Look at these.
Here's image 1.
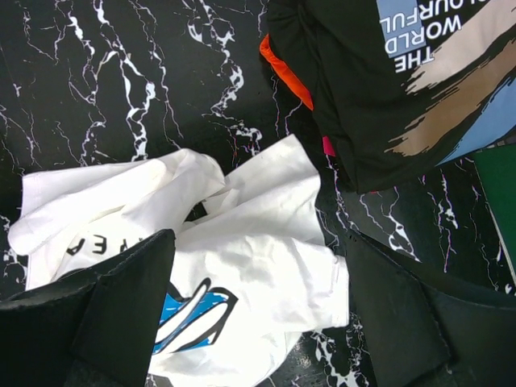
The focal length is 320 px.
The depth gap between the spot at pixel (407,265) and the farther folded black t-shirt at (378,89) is 18.6 cm.
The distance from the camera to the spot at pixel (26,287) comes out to 36.9 cm.
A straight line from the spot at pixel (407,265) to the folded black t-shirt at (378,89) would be 22.9 cm long.
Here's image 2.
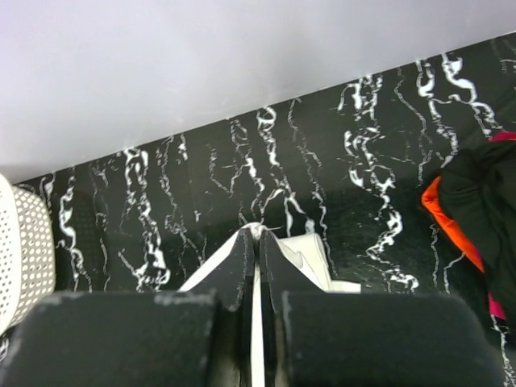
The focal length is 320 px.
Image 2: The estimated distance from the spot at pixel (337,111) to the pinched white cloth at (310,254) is 20.0 cm.
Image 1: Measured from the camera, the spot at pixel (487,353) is 5.8 cm away.
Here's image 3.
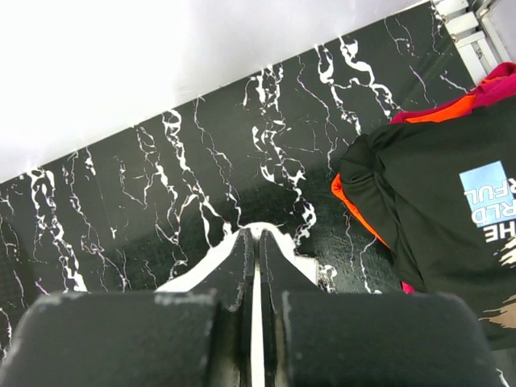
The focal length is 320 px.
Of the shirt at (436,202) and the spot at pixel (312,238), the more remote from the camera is the spot at pixel (312,238).
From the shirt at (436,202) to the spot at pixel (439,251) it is 4.6 cm.
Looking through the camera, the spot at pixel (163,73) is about 35.6 cm away.
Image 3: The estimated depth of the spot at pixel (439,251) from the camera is 27.8 cm.
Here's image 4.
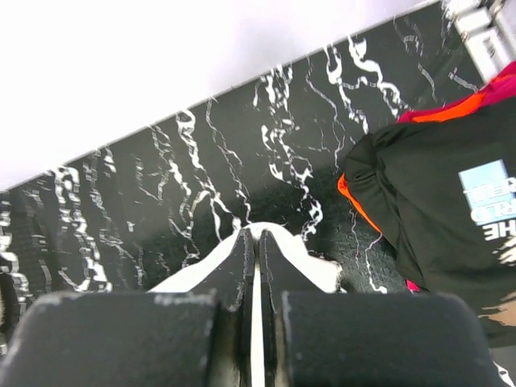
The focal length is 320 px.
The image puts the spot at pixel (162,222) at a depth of 44.6 cm.
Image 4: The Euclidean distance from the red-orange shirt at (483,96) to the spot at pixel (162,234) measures 44.0 cm.
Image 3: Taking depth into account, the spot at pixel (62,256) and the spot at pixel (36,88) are 23.6 cm apart.
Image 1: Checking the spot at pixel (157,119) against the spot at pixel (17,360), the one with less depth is the spot at pixel (17,360).
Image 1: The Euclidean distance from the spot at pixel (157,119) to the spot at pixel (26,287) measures 25.2 cm.
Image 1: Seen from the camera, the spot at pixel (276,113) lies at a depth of 38.7 cm.
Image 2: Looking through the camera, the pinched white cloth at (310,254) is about 39.5 cm away.
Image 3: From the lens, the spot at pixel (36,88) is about 30.7 cm away.
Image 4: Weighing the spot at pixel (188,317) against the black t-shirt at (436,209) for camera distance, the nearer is the spot at pixel (188,317).
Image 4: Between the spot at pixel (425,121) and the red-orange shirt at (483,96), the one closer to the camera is the spot at pixel (425,121).
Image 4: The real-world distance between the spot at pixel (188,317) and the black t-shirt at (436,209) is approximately 29.2 cm.
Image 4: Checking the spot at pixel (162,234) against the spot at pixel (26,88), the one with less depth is the spot at pixel (26,88).
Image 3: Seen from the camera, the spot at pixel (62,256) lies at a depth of 43.5 cm.
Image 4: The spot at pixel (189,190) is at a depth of 44.3 cm.
